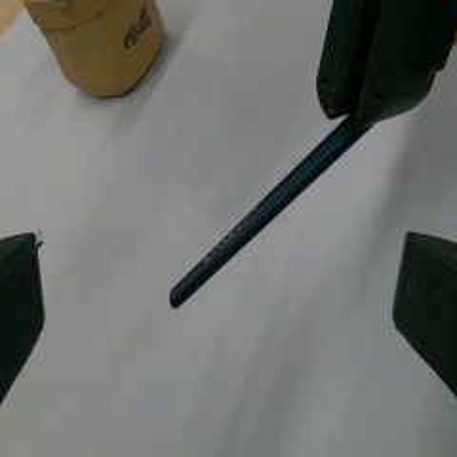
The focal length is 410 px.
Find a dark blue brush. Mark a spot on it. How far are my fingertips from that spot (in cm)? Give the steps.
Where the fingertips would meet: pixel (210, 255), depth ~ 11.4 cm
Dark blue brush: pixel (267, 208), depth ~ 12.9 cm
Forward = object depth - fingertip depth = 12.9 - 11.4 = 1.5 cm
Right of the fingertips ~ 1.9 cm
Down from the fingertips ~ -1.4 cm
Distance = sqrt(forward**2 + right**2 + down**2) = sqrt(1.5**2 + 1.9**2 + (-1.4)**2) = 2.8 cm
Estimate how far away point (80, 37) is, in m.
0.260
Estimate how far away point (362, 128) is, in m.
0.125
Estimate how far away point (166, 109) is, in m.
0.278
